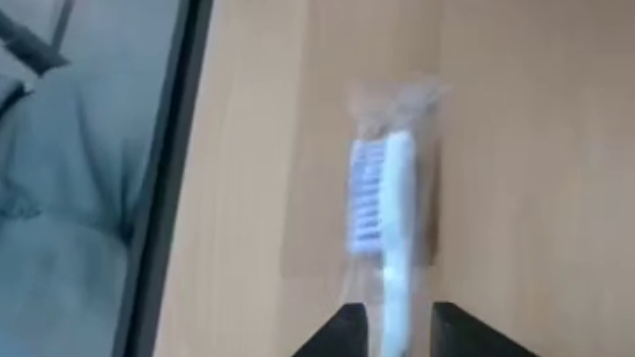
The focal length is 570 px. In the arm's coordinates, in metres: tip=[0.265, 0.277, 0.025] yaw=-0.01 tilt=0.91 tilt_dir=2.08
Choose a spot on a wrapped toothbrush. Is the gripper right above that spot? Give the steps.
Wrapped toothbrush: pixel (380, 261)
Where the gripper would land: (447, 344)
Offset right in the picture ~ -0.015 m
Offset up in the picture ~ 0.023 m
Picture right, in the arm's axes = (cos(yaw), sin(yaw)) = (cos(-0.01), sin(-0.01)) = (1.000, -0.010)
Picture up, in the arm's axes = (-sin(yaw), cos(yaw)) = (0.010, 1.000)
Move = offset right * picture right + offset up * picture up = -0.015 * (1.000, -0.010) + 0.023 * (0.010, 1.000) = (-0.015, 0.023) m
Goal = tip + move = (0.265, 0.277) + (-0.015, 0.023) = (0.250, 0.300) m
Distance to move = sqrt((-0.015)**2 + 0.023**2) = 0.027 m
Lined up (within 0.02 m)? 0.027 >= 0.02, so no
